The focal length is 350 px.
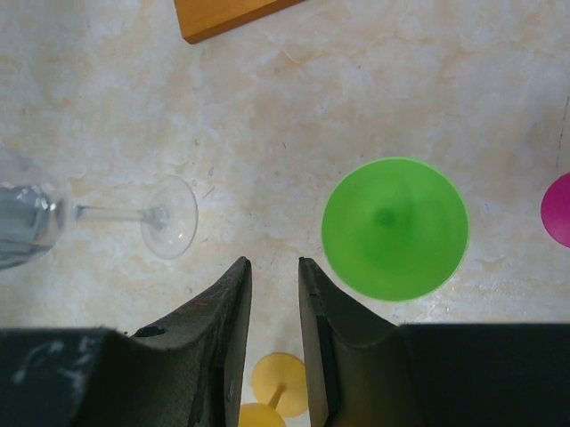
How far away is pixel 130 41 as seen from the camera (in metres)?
0.421

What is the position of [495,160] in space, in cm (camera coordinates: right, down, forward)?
(20.2, -5.4, 33.1)

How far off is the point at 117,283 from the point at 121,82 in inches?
9.97

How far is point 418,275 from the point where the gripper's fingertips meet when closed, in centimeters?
9.8

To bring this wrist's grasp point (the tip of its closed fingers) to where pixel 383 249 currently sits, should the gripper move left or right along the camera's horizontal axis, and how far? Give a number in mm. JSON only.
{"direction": "right", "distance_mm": 63}

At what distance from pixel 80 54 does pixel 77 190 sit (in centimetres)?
17.4

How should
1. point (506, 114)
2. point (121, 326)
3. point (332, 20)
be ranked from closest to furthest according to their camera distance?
point (506, 114) → point (332, 20) → point (121, 326)

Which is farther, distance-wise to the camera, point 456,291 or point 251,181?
point 251,181

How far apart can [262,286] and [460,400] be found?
1.227 feet

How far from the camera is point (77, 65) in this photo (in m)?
0.442

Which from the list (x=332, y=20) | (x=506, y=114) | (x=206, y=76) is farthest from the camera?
(x=206, y=76)

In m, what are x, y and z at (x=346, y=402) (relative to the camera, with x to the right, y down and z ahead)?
(0.011, 0.034, 0.063)

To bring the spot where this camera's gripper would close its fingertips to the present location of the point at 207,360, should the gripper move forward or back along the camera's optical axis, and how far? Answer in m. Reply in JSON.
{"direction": "back", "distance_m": 0.089}

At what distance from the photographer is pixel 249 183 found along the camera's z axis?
39.3cm

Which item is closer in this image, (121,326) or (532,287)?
(532,287)

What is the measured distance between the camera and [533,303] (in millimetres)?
329

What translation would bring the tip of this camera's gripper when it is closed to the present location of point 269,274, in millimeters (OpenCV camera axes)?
(-14, 45, 245)

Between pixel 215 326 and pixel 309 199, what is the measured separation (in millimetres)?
304

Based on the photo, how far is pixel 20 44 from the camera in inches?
18.24

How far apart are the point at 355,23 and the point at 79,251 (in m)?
0.435

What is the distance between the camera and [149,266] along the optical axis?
1.419 feet

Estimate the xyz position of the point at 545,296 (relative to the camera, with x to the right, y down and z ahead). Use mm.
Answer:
(247, 76, 327)

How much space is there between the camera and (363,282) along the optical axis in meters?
0.209

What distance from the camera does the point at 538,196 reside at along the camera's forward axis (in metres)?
0.324

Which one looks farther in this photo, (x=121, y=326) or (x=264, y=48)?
(x=121, y=326)

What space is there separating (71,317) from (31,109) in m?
0.285

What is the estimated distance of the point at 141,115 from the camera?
423 millimetres
